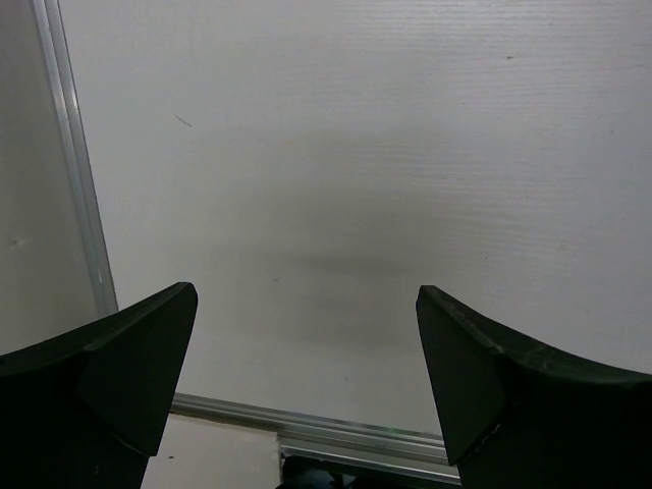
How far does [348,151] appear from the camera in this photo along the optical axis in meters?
0.272

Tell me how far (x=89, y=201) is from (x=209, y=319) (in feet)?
0.490

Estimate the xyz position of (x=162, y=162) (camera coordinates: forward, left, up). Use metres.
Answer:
(0.306, 0.120, 0.066)

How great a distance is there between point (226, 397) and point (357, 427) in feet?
0.410

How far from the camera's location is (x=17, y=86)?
31.5cm

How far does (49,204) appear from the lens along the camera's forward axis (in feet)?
1.182

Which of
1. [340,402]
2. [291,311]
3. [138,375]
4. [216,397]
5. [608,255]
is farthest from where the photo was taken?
[216,397]

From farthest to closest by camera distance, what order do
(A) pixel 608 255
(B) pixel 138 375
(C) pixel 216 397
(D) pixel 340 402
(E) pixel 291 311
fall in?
(C) pixel 216 397 → (D) pixel 340 402 → (E) pixel 291 311 → (A) pixel 608 255 → (B) pixel 138 375

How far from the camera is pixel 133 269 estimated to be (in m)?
0.348

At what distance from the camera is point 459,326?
10.2 cm

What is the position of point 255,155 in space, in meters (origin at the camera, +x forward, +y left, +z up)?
(0.288, 0.045, 0.067)

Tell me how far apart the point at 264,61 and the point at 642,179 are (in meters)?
0.247

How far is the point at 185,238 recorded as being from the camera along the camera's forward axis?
32.6 cm

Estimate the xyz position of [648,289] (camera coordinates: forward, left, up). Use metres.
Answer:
(0.261, -0.218, -0.027)

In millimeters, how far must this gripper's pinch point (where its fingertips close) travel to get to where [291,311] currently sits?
182

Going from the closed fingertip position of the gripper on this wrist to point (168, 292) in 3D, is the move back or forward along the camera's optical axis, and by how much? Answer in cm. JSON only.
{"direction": "back", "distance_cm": 1.8}

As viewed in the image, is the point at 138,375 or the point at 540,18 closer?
the point at 138,375

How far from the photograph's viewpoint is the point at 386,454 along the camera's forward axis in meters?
0.364

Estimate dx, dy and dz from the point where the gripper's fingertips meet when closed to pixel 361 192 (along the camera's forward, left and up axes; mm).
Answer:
(131, -35, 56)

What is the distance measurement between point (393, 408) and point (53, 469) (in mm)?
304

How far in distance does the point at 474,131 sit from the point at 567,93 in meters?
0.055

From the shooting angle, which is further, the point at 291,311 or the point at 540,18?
the point at 291,311

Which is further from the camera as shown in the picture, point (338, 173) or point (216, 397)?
point (216, 397)

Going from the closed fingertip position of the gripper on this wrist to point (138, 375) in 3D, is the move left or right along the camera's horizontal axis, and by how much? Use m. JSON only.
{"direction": "left", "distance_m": 0.043}

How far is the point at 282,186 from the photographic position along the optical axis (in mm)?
292

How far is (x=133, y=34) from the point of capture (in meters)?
0.276
